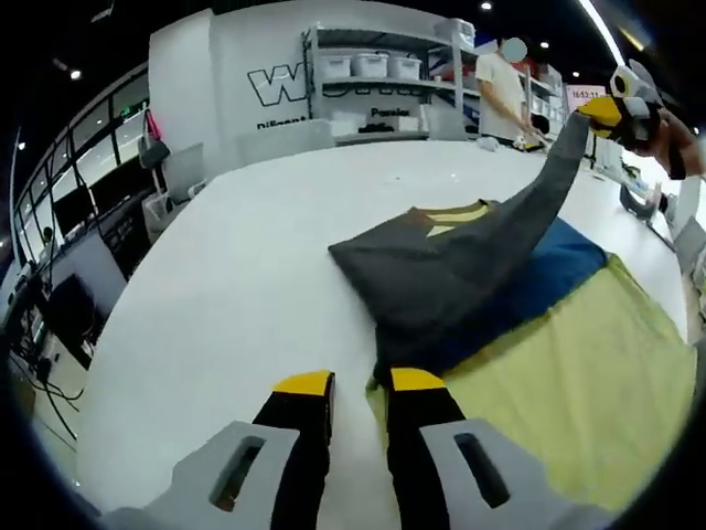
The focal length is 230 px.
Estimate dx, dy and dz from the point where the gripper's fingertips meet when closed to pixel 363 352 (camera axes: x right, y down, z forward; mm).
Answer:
(6, 4, 14)

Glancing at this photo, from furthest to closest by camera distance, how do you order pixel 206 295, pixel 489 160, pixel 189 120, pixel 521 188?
pixel 189 120 → pixel 489 160 → pixel 521 188 → pixel 206 295

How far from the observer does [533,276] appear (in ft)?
0.54

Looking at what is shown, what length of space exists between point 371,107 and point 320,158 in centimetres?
216.3

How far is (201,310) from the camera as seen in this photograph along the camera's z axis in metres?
0.17

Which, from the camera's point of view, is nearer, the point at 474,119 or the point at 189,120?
the point at 189,120

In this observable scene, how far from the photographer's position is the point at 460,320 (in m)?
0.13

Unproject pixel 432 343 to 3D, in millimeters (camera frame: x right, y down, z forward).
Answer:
(43, 45, 125)

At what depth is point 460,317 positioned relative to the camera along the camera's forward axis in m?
0.13

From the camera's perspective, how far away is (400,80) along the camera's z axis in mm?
1642

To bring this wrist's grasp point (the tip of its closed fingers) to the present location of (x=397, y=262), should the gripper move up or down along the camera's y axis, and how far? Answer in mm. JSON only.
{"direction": "up", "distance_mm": 53}

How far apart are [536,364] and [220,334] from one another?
0.745 feet

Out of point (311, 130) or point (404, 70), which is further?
point (404, 70)

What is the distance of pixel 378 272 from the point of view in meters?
0.18

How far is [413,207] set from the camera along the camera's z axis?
29.3cm

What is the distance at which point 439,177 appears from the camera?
43.7cm

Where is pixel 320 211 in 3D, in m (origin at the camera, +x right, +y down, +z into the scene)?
(-0.053, -0.075, 0.322)

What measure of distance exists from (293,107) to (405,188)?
236.5cm

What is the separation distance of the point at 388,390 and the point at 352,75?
238.7 cm

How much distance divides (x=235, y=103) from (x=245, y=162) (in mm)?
1617

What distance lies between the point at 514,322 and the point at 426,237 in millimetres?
122

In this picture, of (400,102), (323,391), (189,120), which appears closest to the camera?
(323,391)

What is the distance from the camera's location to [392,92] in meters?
2.23

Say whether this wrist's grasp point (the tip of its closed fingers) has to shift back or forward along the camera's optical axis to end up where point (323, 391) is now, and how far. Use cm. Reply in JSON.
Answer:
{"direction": "back", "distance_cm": 3.8}

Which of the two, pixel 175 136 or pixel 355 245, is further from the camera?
pixel 175 136

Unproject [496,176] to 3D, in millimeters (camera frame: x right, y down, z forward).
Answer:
(334, -213, 462)

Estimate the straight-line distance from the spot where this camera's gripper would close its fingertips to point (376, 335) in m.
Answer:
0.02
